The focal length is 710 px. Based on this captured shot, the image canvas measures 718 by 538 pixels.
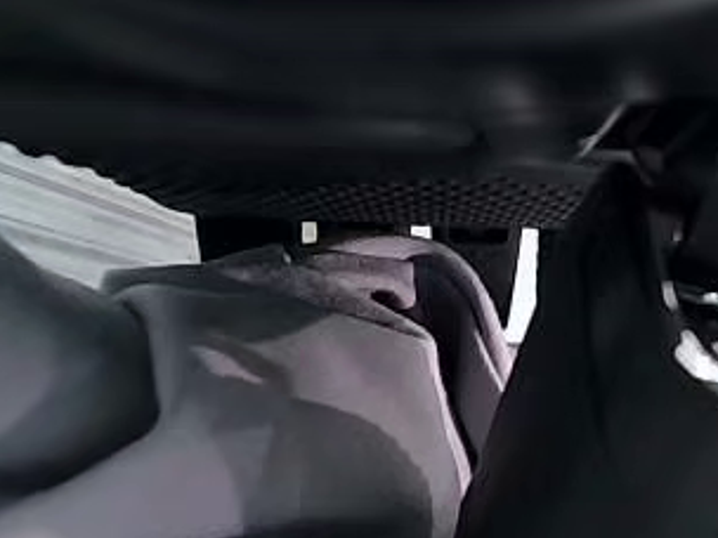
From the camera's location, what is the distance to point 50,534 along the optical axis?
0.078 metres

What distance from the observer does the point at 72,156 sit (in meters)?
0.071

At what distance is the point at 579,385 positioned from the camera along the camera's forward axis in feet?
0.216

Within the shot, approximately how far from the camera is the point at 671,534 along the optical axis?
62mm

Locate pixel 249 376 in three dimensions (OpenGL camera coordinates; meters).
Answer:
(-0.013, -0.013, -0.084)

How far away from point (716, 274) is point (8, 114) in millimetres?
63

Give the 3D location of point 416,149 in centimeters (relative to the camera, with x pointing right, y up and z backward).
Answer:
(0.5, 1.1, -6.6)

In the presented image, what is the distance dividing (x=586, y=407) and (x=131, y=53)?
0.160 ft

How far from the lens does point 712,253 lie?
65 mm

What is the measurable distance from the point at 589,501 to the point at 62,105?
5.8 centimetres

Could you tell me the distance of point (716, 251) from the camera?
0.065 meters

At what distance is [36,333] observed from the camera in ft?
0.286

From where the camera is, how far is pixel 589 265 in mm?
68

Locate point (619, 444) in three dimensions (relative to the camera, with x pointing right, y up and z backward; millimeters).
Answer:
(24, -16, -62)

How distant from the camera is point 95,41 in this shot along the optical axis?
60 mm

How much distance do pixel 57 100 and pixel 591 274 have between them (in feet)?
0.157
